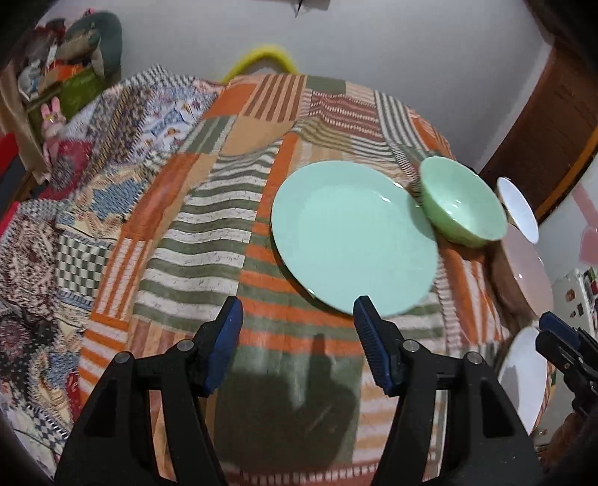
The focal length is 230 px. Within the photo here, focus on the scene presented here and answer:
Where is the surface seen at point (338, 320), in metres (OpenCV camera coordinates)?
(0.031, 0.064, 0.180)

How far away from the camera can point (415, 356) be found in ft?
0.219

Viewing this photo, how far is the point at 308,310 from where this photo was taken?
0.589 feet

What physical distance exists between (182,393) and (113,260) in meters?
0.273

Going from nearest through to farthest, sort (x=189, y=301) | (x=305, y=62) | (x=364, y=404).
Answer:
(x=364, y=404) → (x=189, y=301) → (x=305, y=62)

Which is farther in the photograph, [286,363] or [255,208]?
[255,208]

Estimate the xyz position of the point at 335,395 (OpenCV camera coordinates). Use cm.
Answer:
(2.7, 11.7, 14.5)

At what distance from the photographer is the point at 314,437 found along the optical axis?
0.405 ft

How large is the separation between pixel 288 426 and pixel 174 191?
319 mm

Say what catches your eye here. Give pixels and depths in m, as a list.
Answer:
- striped patchwork cloth (209, 239): 0.204 m
- mint green plate (351, 239): 0.227 m

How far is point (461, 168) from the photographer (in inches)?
10.42

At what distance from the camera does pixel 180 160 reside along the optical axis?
1.092 feet

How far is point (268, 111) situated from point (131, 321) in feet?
1.497

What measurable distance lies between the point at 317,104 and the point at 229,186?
36.8 cm

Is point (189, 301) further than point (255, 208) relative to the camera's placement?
No

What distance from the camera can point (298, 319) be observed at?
0.174m

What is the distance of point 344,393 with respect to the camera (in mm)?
147

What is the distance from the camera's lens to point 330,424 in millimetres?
132
